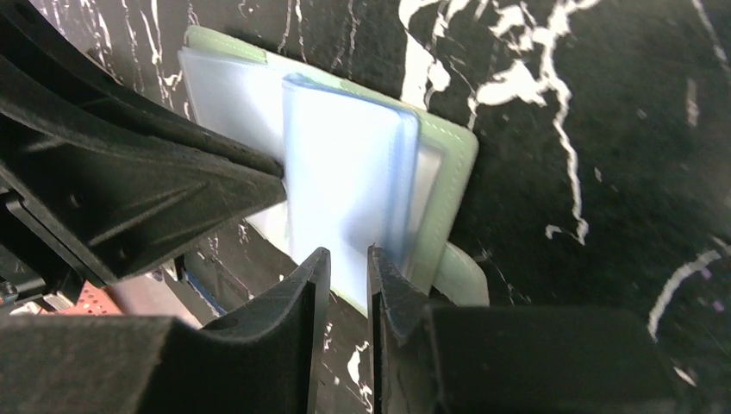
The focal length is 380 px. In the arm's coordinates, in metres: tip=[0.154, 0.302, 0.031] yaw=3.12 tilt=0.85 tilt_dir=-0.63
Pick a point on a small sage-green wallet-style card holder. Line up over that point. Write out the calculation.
Small sage-green wallet-style card holder: at (234, 73)
Where the gripper would land: (364, 245)
Offset right in the image ≈ -0.077 m
Offset up in the image ≈ 0.064 m
Image right, in the arm's axes = (cos(yaw), sin(yaw)) = (cos(3.12), sin(3.12)) = (-1.000, 0.022)
Image up, in the arm's axes = (-sin(yaw), cos(yaw)) = (-0.022, -1.000)
Move = offset right * image right + offset up * image up = -0.077 * (-1.000, 0.022) + 0.064 * (-0.022, -1.000) = (0.076, -0.066) m
Target = tip + move = (0.154, 0.302) + (0.076, -0.066) = (0.230, 0.236) m
Length of the move = sqrt(0.076^2 + (-0.066)^2) = 0.101 m
Lined up before the move (within 0.02 m)? 0.101 >= 0.02, so no
